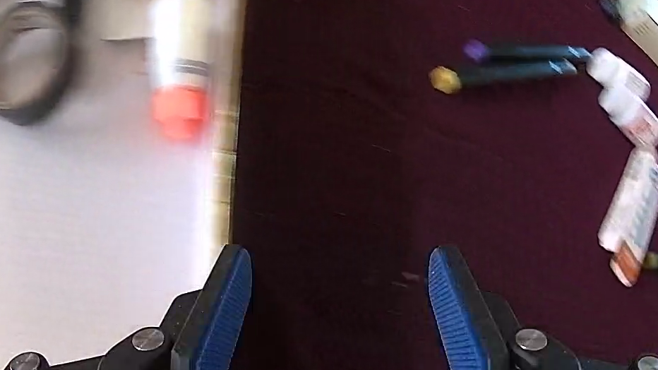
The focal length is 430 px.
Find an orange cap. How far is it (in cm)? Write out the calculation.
Location: (178, 107)
Edges: (179, 85), (179, 140)
Span in the image = 140 - 85 = 55 px
Real span ≈ 2.5 cm
Distance from the camera = focal length * real span / span in the image = 430 * 2.5 / 55 = 19.5 cm
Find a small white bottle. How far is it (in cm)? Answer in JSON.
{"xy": [630, 114], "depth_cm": 30.9}
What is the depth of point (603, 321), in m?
0.249
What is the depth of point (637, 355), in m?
0.251
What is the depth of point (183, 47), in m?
0.186
